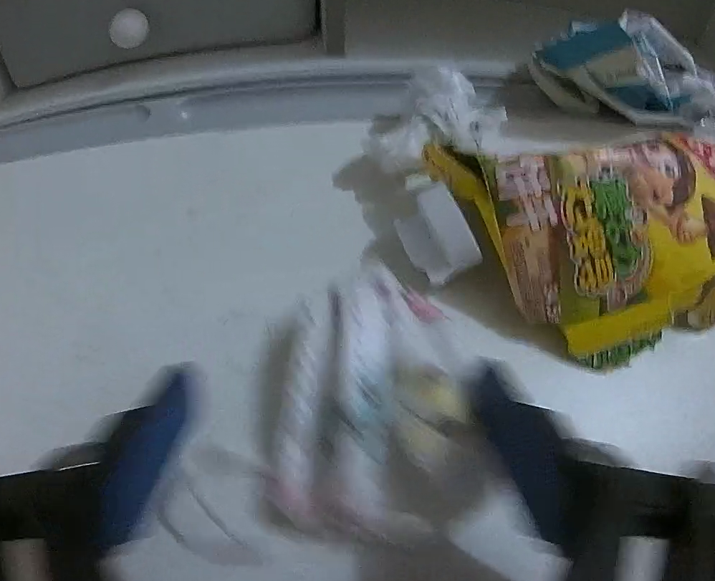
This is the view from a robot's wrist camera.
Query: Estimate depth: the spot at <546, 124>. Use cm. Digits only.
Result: 21.6
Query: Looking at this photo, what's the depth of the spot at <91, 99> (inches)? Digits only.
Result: 8.4
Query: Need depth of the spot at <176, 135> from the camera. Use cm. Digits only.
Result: 19.6
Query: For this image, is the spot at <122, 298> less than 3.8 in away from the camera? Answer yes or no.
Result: No
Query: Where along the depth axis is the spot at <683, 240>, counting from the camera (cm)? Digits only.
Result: 12.6
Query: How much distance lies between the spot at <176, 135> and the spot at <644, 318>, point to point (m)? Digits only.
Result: 0.219
